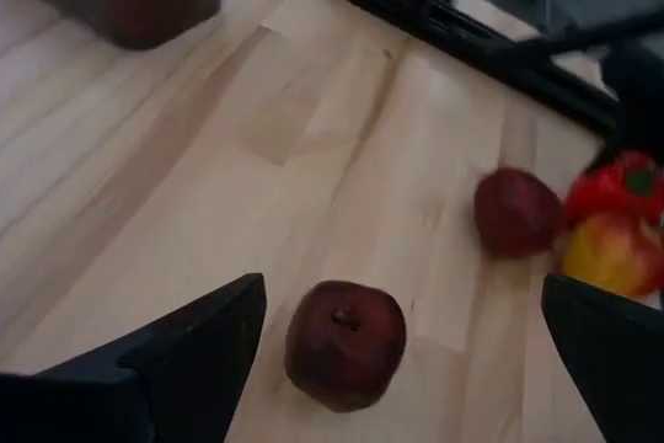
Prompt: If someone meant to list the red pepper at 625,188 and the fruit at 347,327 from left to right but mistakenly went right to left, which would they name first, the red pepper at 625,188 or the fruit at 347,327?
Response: the red pepper

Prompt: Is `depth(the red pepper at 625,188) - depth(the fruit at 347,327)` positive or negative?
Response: positive

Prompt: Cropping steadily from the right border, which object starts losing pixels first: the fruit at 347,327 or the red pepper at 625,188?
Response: the red pepper

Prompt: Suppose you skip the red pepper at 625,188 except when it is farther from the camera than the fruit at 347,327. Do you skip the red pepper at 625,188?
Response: no

